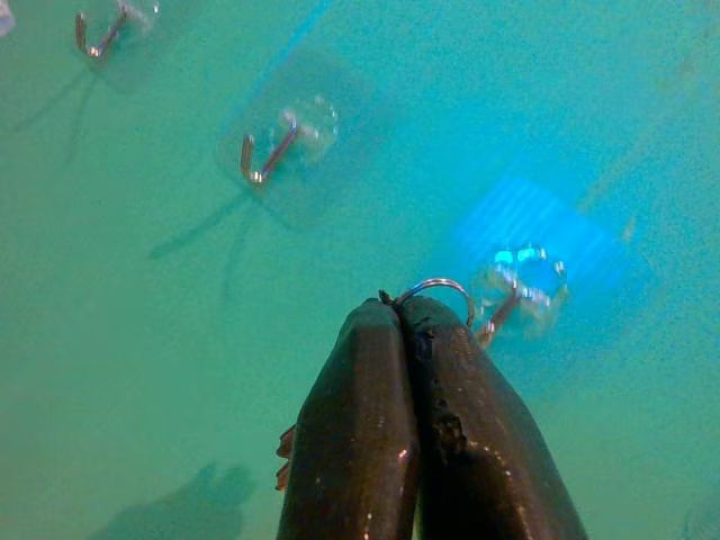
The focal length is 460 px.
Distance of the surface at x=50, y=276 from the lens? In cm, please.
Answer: 21.8
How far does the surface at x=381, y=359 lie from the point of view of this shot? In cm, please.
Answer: 7.1
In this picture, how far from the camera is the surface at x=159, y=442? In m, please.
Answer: 0.187
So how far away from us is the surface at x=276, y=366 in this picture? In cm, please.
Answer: 17.9
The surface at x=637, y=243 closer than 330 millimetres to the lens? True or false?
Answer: True.
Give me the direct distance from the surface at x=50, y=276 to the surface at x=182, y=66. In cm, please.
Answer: 11.9
